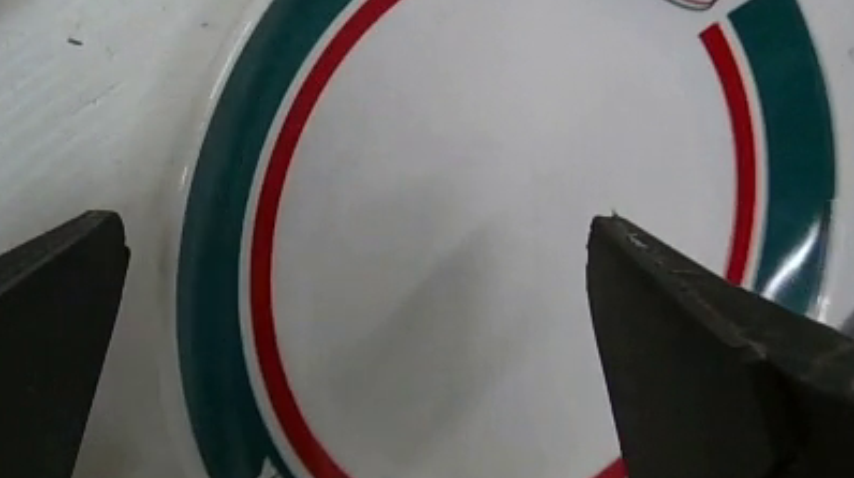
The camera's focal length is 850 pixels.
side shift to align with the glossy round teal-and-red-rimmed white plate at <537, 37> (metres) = 0.05 to the right
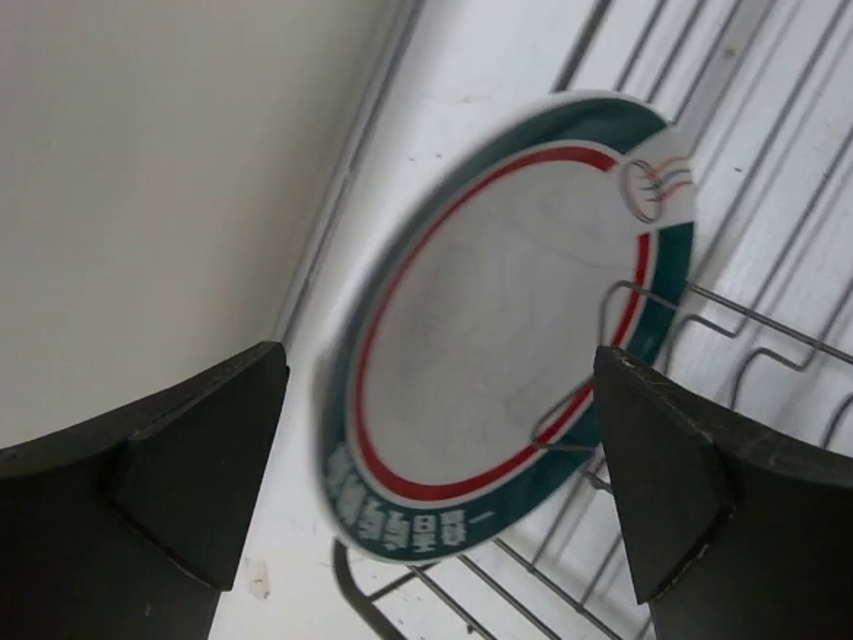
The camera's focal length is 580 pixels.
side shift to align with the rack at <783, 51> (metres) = 0.17 to the right
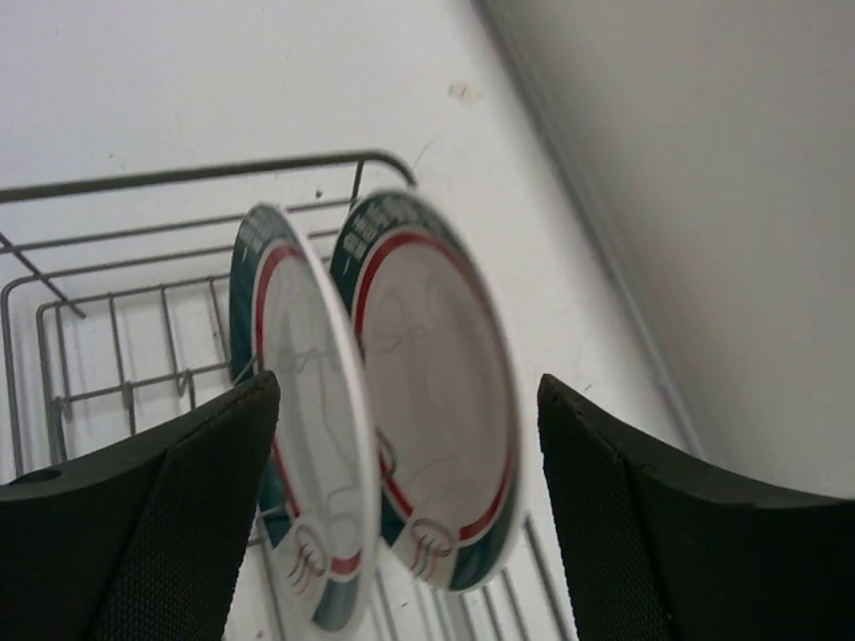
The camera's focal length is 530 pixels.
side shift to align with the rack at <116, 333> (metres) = 0.20 to the left
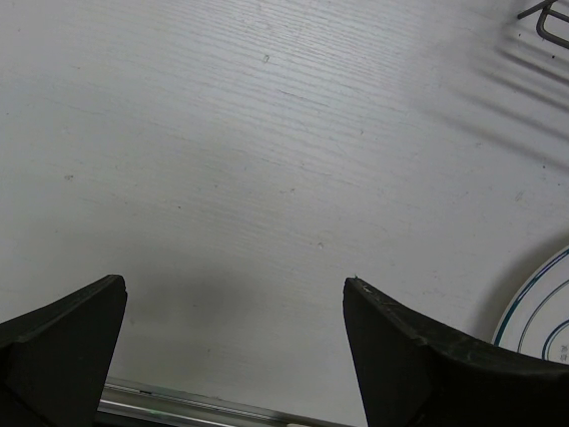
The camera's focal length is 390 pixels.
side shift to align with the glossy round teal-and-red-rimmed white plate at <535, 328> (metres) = 0.22 to the right
